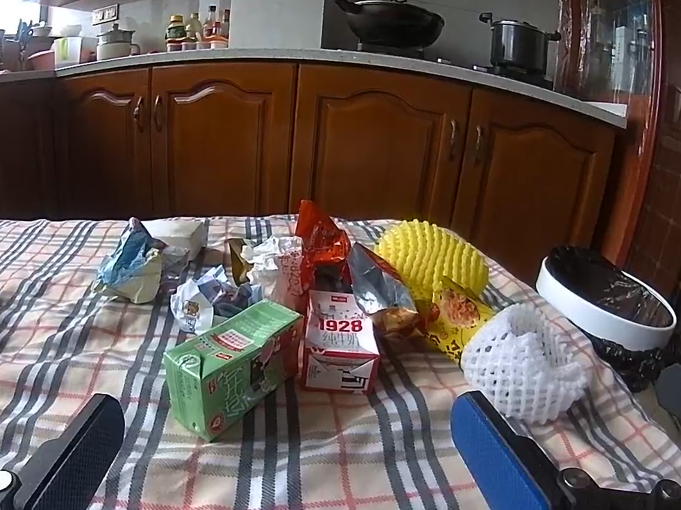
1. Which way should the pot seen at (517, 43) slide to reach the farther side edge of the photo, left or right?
left
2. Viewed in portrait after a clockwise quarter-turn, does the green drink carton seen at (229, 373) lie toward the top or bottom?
top
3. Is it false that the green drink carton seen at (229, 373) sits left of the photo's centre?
no
